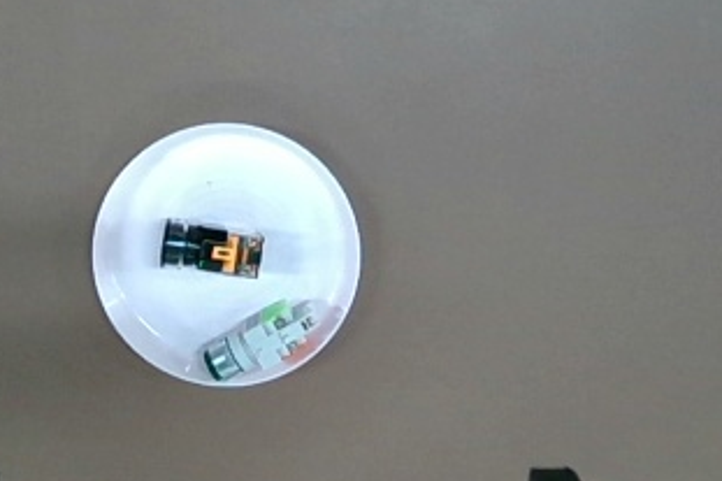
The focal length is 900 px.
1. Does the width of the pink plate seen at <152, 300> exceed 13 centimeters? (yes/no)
Yes.
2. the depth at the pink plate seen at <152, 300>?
63.8 centimeters.
